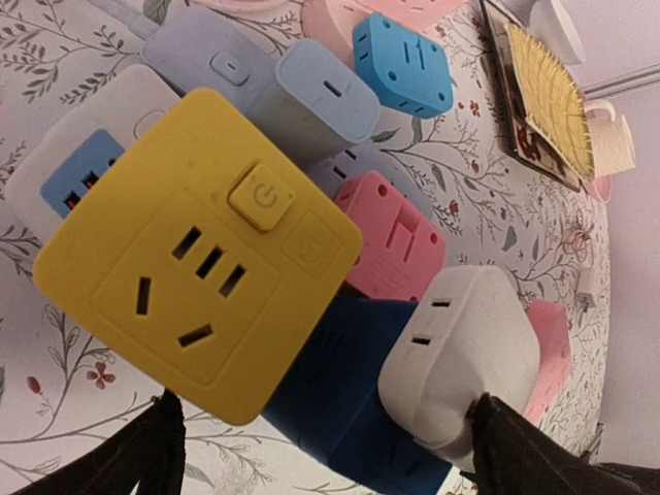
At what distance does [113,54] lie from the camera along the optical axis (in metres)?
0.135

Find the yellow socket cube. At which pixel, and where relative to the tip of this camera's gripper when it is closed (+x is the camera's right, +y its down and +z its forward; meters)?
[201,253], offset (-0.027, -0.050, -0.023)

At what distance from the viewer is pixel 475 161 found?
278mm

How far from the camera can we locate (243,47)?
0.468ft

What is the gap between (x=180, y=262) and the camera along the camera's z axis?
0.223ft

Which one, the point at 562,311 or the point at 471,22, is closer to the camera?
the point at 562,311

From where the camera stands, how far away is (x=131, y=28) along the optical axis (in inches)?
5.47

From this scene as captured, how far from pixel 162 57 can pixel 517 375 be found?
0.600 feet

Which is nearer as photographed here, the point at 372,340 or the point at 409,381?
the point at 409,381

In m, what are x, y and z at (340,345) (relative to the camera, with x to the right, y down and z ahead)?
(0.005, 0.035, 0.116)

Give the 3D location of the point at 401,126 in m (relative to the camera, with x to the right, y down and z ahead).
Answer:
(0.052, -0.081, 0.232)

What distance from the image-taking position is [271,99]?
11.3 centimetres

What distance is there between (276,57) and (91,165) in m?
0.125

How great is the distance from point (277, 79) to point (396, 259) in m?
0.092

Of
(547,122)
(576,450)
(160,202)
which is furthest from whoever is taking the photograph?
(576,450)

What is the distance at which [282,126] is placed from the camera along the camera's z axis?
0.405 feet

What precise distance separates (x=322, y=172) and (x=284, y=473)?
0.161 m

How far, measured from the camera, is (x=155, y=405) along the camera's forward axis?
82 mm
